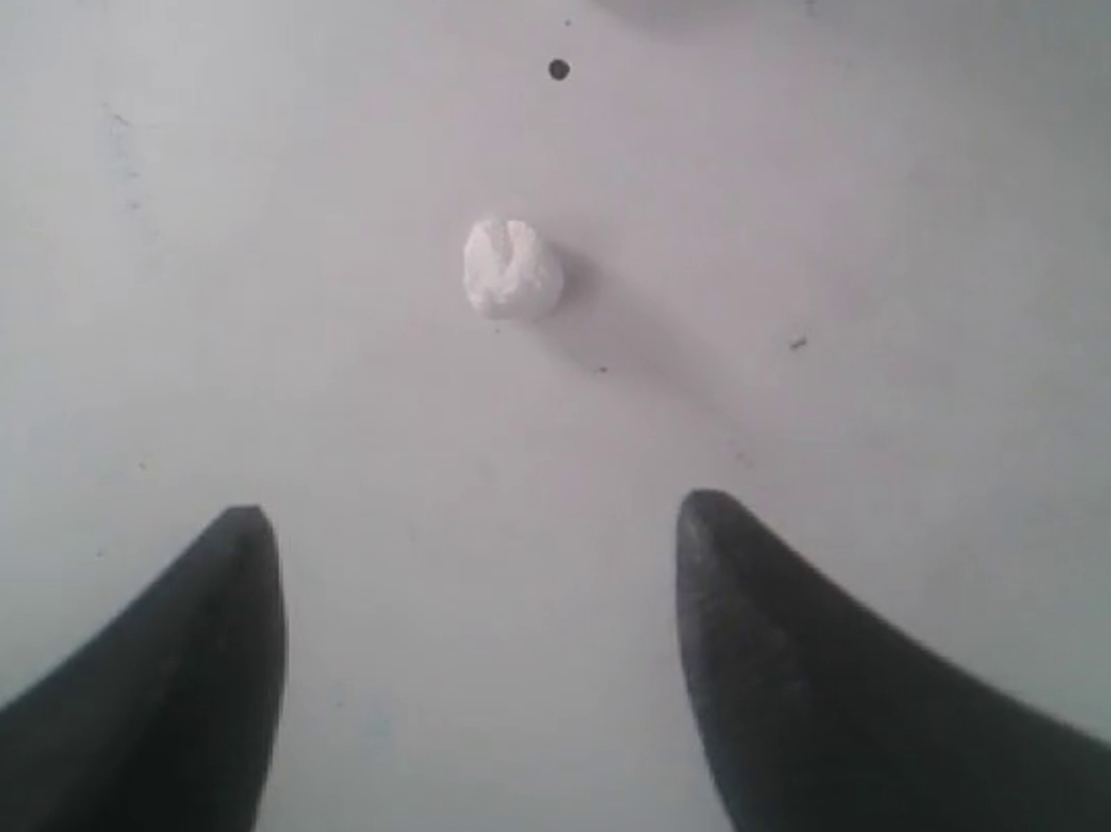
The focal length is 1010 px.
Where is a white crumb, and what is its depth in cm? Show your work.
Position in the image: (511, 267)
Opposite edges: (464, 266), (563, 272)
Size in pixels = sqrt((563 - 464)^2 + (272 - 266)^2) = 99 px
Actual size: about 2.0 cm
Distance = focal length * actual size / size in pixels = 1010 * 2.0 / 99 = 20.4 cm
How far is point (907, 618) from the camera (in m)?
0.204
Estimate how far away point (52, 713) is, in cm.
7.8
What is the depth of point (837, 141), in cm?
20.4
